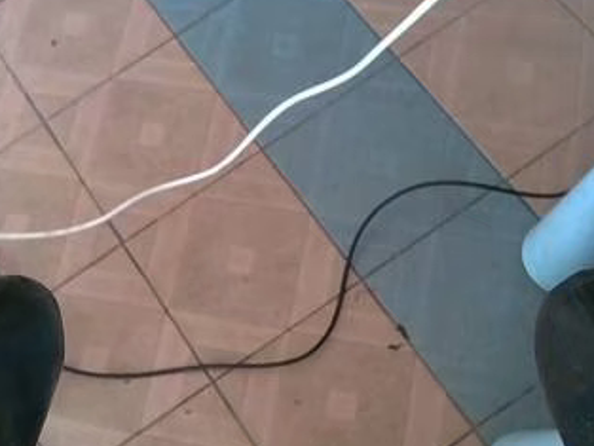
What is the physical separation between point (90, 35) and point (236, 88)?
20.3 centimetres

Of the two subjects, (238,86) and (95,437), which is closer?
(95,437)

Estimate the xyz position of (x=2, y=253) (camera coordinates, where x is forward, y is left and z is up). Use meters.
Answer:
(0.883, 0.344, -0.035)

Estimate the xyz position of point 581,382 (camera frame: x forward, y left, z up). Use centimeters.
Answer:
(8.9, -3.2, -1.8)

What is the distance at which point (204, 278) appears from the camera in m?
0.85

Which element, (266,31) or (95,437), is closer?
(95,437)

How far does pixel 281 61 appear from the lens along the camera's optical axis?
93.2 cm

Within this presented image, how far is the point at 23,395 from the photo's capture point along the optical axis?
0.08 metres

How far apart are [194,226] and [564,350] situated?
0.79 metres

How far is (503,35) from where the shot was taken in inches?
36.19

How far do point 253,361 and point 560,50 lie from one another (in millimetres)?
497

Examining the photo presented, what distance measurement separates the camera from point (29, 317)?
0.09 m

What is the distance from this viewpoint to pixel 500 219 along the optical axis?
2.779ft

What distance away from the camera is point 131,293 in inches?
33.63

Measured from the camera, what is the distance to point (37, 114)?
0.94 meters

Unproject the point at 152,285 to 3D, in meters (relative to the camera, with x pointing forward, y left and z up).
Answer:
(0.854, 0.163, -0.070)

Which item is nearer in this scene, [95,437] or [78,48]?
[95,437]

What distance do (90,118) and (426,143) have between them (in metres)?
0.40

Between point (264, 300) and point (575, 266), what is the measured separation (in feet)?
1.04

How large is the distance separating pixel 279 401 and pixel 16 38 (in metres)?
0.56

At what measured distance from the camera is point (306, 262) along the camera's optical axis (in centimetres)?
84.9
